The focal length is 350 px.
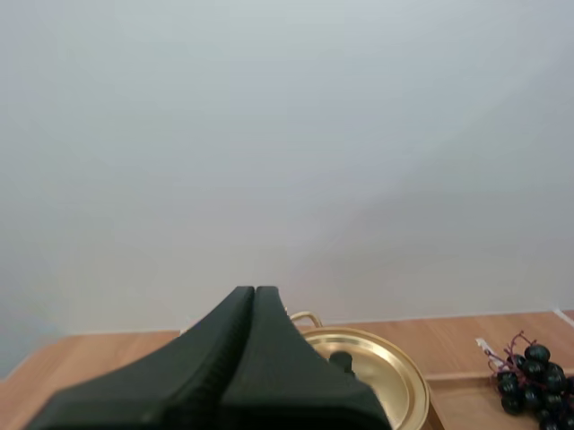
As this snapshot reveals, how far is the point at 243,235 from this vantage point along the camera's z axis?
51.6 cm

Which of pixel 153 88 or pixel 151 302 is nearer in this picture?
pixel 153 88

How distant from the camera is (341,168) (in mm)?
488

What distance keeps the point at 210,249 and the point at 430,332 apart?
0.361m

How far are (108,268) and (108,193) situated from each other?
0.120 meters

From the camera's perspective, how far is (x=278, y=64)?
431 mm

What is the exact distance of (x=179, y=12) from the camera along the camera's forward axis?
0.404 m

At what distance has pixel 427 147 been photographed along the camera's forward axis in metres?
0.482

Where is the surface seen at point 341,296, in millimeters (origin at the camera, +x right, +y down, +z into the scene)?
(76, 132, 556)

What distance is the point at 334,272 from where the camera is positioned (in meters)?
0.542

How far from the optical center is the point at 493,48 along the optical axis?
43.9cm

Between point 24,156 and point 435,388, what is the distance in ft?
1.997

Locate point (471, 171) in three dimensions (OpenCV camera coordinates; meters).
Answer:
(0.255, -0.061, 0.497)

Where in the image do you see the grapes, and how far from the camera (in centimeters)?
(529, 379), 37.4 centimeters

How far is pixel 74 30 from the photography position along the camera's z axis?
16.04 inches

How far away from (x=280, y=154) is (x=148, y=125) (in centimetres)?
17.7

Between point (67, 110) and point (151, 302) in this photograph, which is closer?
point (67, 110)
